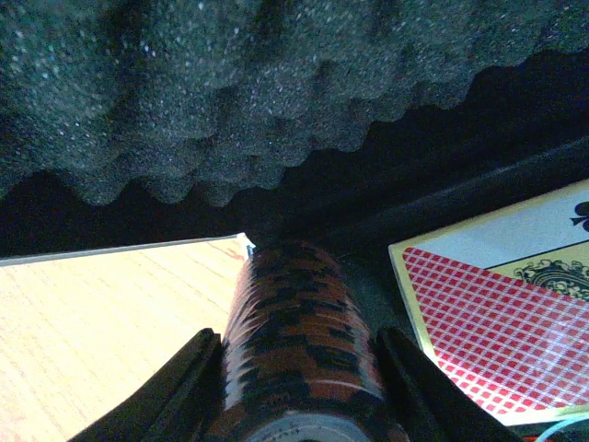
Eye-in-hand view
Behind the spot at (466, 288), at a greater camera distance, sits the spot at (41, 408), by 0.134 metres.
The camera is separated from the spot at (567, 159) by 0.105 metres.
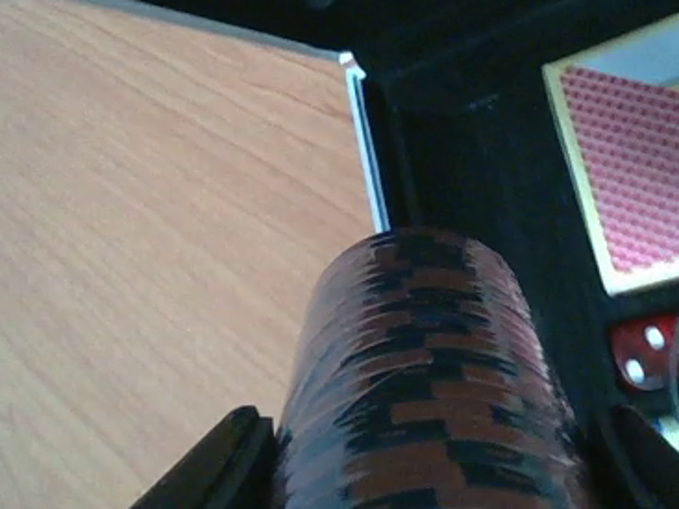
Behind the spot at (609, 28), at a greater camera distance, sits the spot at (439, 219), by 0.030 metres.
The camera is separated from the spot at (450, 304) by 0.100 metres.
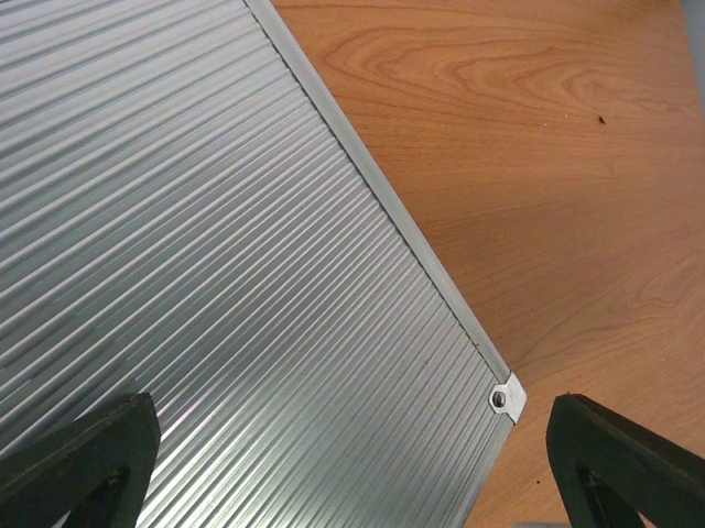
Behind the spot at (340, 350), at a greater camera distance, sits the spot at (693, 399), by 0.304 metres.
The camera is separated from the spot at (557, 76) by 0.348 metres.
